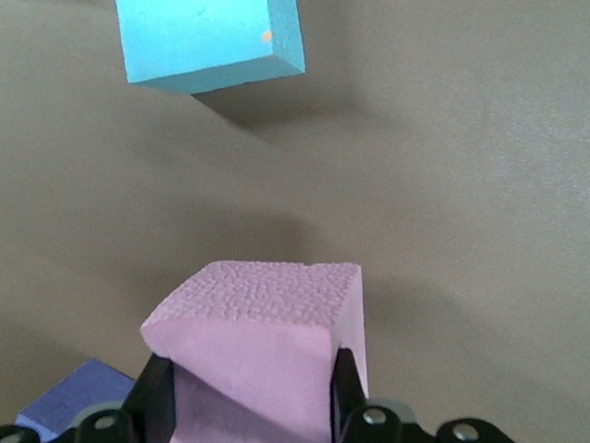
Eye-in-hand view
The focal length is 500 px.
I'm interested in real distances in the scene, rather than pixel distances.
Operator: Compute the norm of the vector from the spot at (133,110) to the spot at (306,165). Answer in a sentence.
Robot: The segment joining the spot at (133,110) and the spot at (306,165) has a length of 0.096 meters.
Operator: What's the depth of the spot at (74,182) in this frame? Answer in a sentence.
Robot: The distance between the lens and the spot at (74,182) is 0.271 meters.
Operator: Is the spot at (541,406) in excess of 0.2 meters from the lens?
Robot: yes
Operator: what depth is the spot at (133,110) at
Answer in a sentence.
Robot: Looking through the camera, the spot at (133,110) is about 0.257 meters away.
